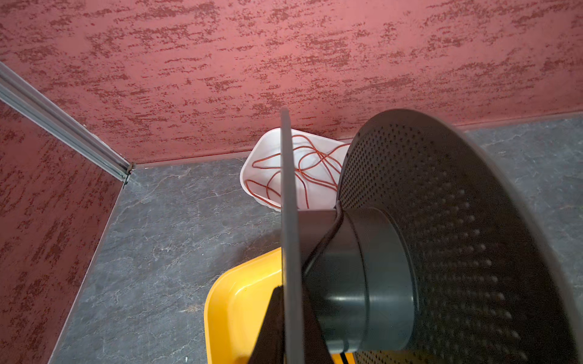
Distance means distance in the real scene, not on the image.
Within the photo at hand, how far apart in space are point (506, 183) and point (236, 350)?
0.382 m

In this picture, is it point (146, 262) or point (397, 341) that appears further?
point (146, 262)

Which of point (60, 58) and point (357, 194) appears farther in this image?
point (60, 58)

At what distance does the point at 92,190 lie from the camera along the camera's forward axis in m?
0.494

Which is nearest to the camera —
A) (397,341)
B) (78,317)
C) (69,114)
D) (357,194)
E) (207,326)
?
(397,341)

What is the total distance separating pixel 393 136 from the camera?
0.367ft

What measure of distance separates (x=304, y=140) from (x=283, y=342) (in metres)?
0.392

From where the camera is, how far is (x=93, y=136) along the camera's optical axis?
1.559 ft

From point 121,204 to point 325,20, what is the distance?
55.9cm

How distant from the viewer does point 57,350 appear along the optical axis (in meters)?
0.355

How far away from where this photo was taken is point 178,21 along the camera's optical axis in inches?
11.60

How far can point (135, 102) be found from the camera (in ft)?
1.339

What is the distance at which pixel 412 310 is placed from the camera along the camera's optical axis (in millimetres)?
97

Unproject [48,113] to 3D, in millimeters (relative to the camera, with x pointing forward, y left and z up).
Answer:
(398, 469, 123)

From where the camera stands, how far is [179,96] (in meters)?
0.398

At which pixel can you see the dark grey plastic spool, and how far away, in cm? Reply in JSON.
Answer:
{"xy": [356, 274], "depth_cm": 10.2}

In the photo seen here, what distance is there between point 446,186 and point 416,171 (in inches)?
0.68

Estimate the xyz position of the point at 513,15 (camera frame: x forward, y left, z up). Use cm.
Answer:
(30.3, -33.1, 22.9)
